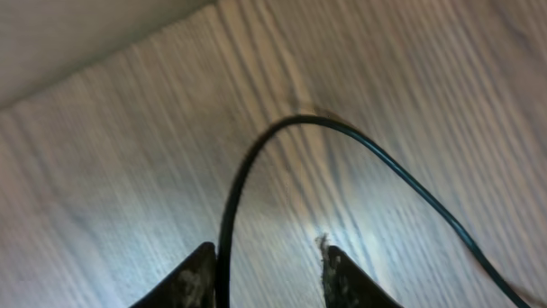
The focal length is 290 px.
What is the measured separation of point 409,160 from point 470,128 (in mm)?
39

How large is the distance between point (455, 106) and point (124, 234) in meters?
0.215

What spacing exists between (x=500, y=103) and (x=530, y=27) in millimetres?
44

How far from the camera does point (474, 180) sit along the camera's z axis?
0.170 metres

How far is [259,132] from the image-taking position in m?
0.176

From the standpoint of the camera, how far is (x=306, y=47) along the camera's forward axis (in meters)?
0.171

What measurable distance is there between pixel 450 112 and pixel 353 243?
0.313 feet

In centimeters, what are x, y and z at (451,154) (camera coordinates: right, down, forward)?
(10.4, 0.0, 16.9)

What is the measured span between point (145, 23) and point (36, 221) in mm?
147

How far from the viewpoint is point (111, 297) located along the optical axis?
0.620 feet

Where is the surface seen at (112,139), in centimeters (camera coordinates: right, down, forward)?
(-10.1, -0.9, 18.2)

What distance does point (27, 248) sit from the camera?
191 mm

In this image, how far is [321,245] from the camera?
178 millimetres

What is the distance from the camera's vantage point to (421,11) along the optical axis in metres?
0.165

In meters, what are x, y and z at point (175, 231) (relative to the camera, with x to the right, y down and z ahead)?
(-0.062, 0.048, 0.183)

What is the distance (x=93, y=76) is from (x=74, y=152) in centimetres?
5.0

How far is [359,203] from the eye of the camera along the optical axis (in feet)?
0.573

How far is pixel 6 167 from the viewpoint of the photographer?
18.8 centimetres
